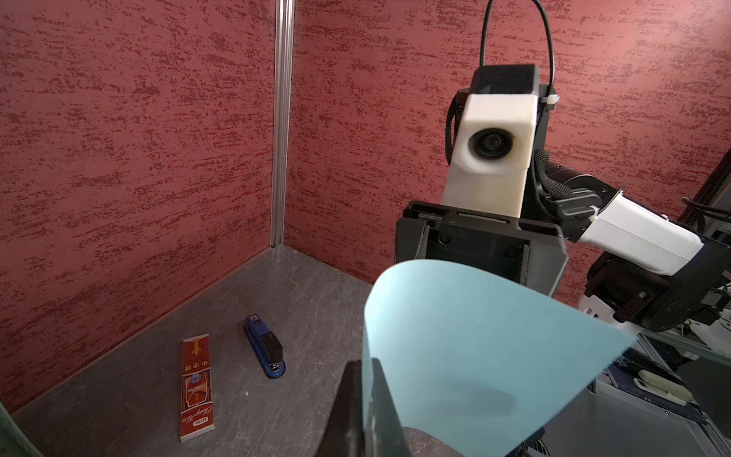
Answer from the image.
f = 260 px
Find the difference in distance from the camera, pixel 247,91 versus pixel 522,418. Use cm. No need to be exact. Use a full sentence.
From the viewpoint, pixel 247,91 is farther than pixel 522,418 by approximately 56 centimetres.

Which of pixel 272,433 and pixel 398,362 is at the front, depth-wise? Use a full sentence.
In this photo, of pixel 272,433 and pixel 398,362, the one closer to the camera is pixel 398,362.

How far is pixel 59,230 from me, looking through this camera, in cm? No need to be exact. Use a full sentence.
From the lens, pixel 59,230 is about 41 centimetres away.

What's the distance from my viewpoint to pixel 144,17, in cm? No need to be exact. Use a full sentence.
The camera sees pixel 144,17 at a depth of 43 centimetres.

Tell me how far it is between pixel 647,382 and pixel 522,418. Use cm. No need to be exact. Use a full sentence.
The straight-line distance between pixel 647,382 and pixel 522,418 is 96 centimetres.

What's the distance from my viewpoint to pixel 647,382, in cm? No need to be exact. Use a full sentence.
The camera sees pixel 647,382 at a depth of 68 centimetres.

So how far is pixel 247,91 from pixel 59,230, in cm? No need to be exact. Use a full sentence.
A string stretched from pixel 247,91 to pixel 59,230 would measure 46 centimetres.

